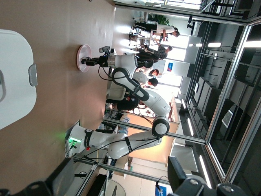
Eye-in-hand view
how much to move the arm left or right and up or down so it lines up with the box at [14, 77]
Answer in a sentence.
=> Go 293 millimeters left and 97 millimeters up.
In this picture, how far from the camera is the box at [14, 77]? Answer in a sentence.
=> The camera is 404 millimeters from the box at [14, 77].
